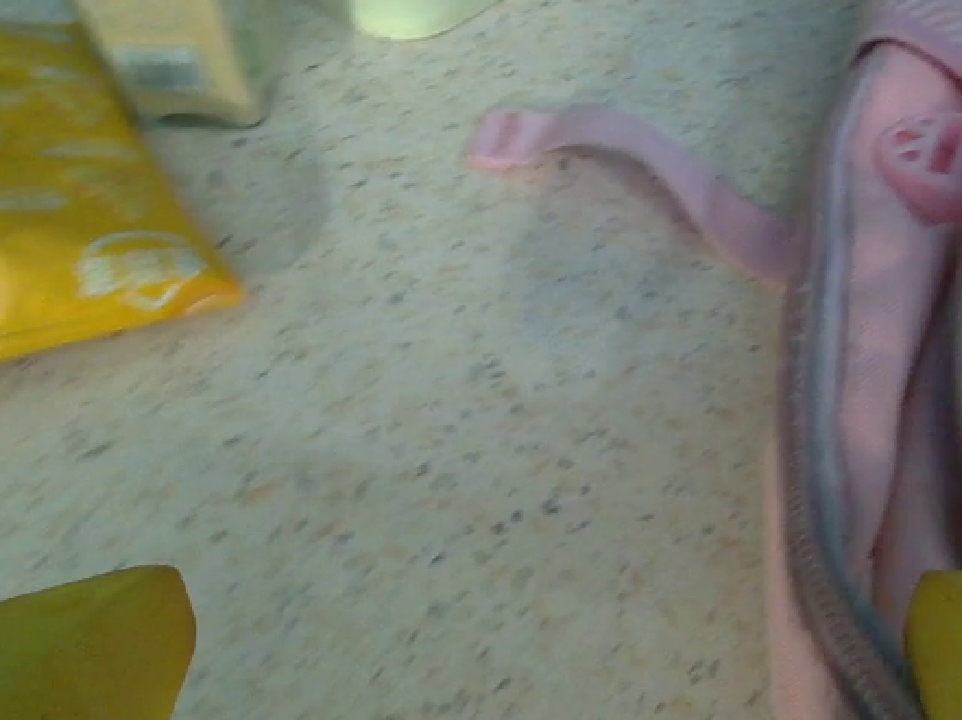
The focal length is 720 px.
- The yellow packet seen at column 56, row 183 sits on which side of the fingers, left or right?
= left
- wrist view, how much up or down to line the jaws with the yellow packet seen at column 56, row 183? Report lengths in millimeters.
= up 32
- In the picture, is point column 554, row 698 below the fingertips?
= yes
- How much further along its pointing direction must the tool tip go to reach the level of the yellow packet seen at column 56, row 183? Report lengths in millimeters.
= 93
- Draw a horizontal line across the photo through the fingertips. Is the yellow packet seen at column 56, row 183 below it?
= no
